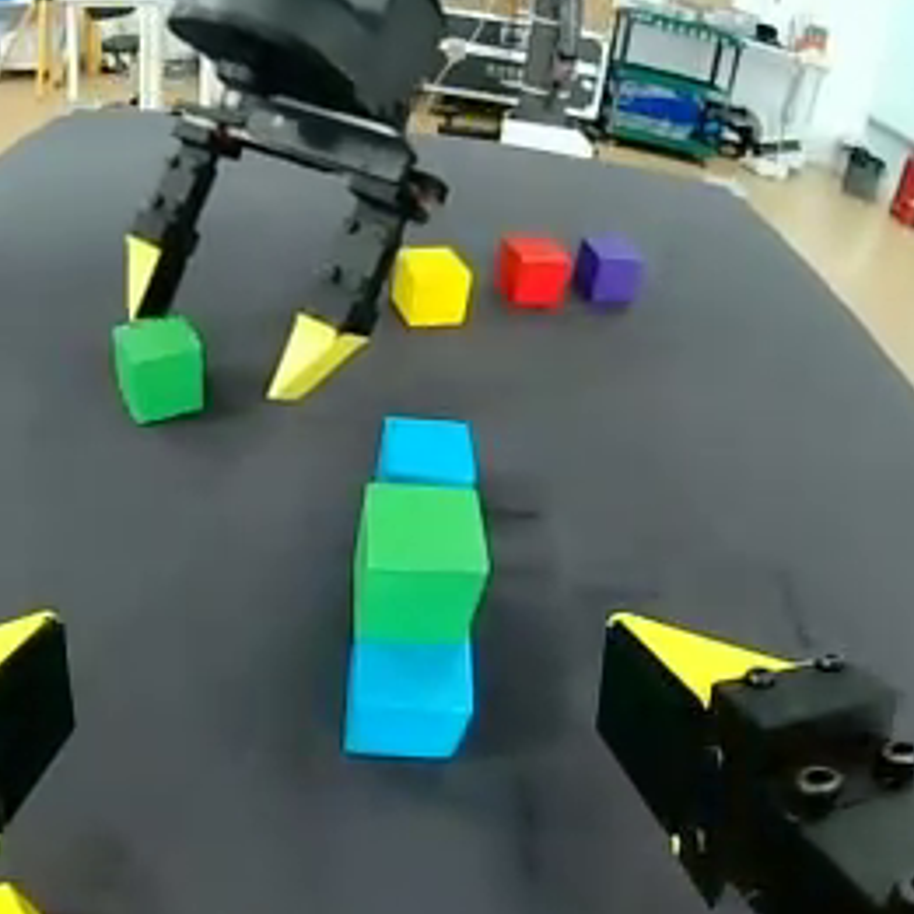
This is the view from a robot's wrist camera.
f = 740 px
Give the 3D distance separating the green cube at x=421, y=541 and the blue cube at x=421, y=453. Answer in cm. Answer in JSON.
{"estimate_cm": 8}

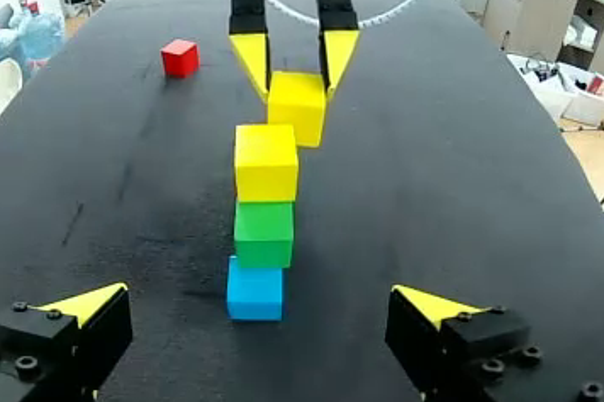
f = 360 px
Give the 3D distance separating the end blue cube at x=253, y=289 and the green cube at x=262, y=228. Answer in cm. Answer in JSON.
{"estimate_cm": 4}

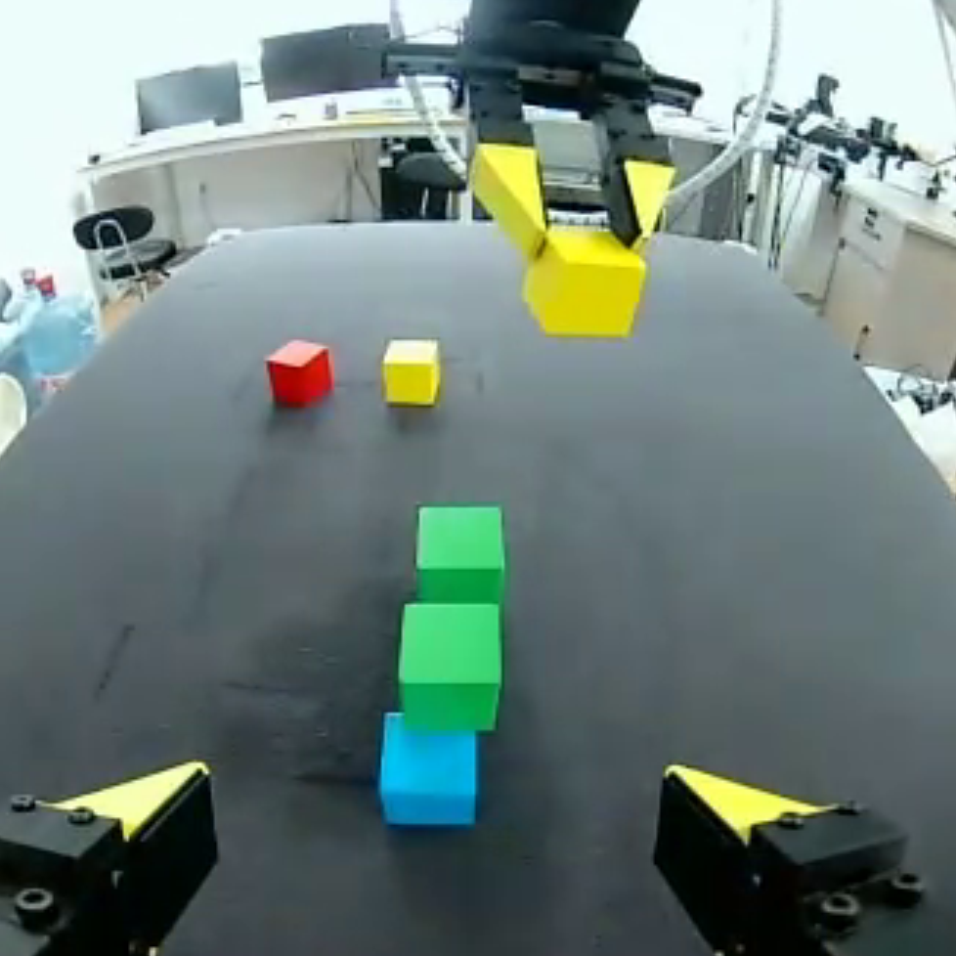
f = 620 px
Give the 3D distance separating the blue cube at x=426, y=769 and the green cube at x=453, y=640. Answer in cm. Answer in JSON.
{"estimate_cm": 4}

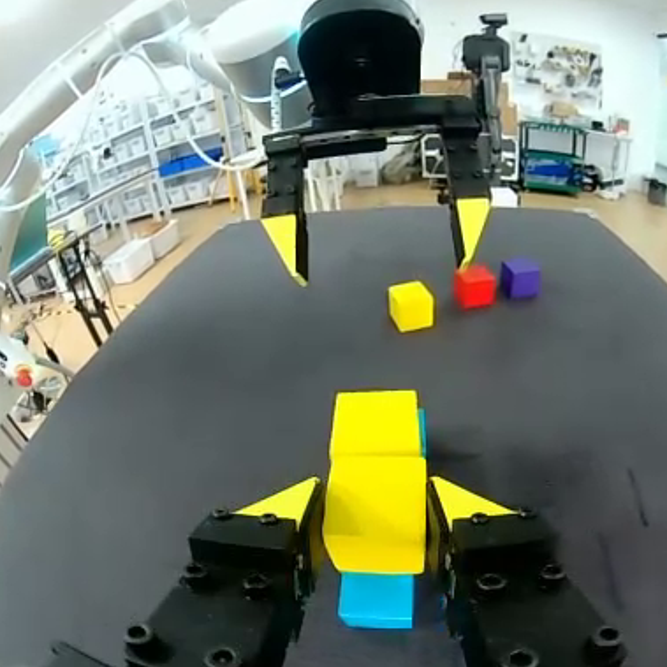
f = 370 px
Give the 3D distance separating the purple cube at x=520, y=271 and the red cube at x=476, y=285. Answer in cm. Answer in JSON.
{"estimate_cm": 5}

